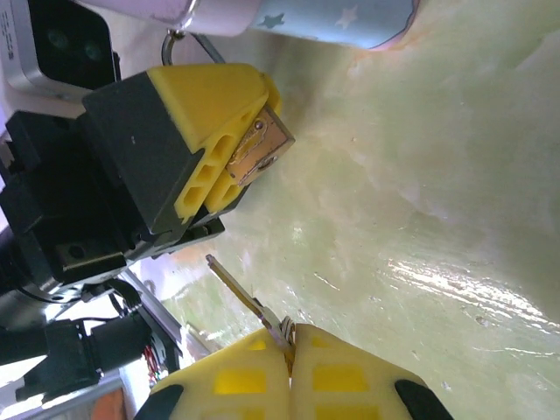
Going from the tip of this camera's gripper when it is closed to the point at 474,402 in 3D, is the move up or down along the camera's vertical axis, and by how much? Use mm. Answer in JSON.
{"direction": "down", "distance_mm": 28}

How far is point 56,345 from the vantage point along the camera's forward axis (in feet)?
1.238

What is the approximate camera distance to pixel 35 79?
0.144m

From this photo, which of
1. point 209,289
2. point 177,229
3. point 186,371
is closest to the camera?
point 186,371

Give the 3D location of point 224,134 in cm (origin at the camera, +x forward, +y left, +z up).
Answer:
(12.2, 2.1, 2.7)

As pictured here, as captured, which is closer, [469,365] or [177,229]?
[469,365]

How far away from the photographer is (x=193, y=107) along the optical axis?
0.117 meters

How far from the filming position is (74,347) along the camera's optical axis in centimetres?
38.8

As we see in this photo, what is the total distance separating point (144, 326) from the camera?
43.6 centimetres

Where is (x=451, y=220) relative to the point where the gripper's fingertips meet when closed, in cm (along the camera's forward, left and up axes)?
(1.6, -5.3, 3.3)

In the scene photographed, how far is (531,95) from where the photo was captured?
0.087m

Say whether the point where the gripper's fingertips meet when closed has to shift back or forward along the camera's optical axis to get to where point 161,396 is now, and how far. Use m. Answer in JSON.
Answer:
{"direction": "back", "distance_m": 0.033}

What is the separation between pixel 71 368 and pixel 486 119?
45.4 cm

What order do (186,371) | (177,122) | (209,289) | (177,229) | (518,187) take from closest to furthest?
1. (186,371)
2. (518,187)
3. (177,122)
4. (177,229)
5. (209,289)

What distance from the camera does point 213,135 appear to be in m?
0.117

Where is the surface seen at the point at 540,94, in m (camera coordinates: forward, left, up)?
(0.085, -0.065, 0.030)

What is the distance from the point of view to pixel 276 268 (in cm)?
19.4

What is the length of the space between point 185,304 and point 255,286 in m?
0.142

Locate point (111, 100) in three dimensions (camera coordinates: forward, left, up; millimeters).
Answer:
(125, 63, 41)

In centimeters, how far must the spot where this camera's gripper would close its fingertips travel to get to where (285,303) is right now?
10.1

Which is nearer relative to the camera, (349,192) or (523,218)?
(523,218)

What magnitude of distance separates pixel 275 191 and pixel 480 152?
10.4 centimetres

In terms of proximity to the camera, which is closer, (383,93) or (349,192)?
(383,93)

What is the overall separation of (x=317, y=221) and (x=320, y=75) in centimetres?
6.4

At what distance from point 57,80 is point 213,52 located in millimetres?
87

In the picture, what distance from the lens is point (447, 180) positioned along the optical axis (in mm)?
108

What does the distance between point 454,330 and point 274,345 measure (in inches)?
2.78
